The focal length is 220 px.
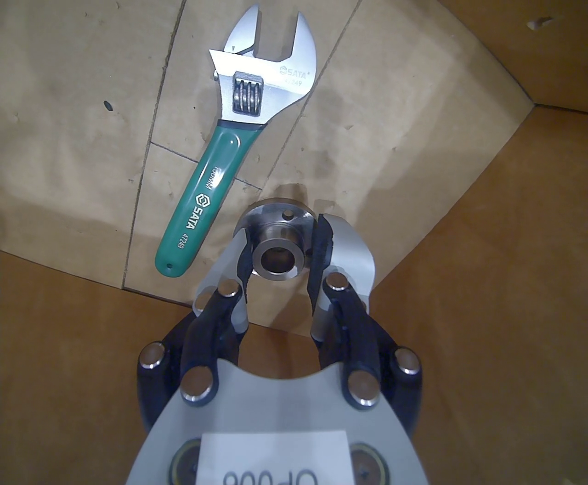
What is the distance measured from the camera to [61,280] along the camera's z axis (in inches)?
5.44

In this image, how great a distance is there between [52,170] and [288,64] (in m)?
0.128

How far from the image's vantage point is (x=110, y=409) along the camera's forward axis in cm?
10.3

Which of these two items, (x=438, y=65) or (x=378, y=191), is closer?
(x=438, y=65)

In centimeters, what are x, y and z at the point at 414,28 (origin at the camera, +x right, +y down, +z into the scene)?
(5.5, -8.7, 8.4)

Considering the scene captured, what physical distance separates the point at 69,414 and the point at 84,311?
0.059 meters

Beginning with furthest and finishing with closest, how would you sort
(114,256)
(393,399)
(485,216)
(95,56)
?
1. (114,256)
2. (485,216)
3. (95,56)
4. (393,399)

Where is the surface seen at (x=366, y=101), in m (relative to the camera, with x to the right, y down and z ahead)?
(0.039, -0.063, 0.101)

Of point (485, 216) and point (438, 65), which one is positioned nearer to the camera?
point (438, 65)

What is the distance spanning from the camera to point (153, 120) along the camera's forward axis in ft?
0.326

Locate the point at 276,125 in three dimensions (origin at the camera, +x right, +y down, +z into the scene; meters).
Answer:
(-0.004, -0.053, 0.106)

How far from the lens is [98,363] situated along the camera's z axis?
11.6cm

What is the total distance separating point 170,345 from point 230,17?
0.127 metres

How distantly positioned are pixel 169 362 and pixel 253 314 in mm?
112

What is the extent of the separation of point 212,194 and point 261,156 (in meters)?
0.033

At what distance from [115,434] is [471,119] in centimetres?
23.8

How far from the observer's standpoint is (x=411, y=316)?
135 millimetres

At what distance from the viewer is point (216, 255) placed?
0.480 ft

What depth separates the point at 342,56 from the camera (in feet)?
0.295

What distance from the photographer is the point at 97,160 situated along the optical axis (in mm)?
106

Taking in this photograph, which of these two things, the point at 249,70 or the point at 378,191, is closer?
the point at 249,70

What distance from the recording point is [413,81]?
0.096 metres

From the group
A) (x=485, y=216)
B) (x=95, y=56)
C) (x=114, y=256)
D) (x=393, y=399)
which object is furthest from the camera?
(x=114, y=256)
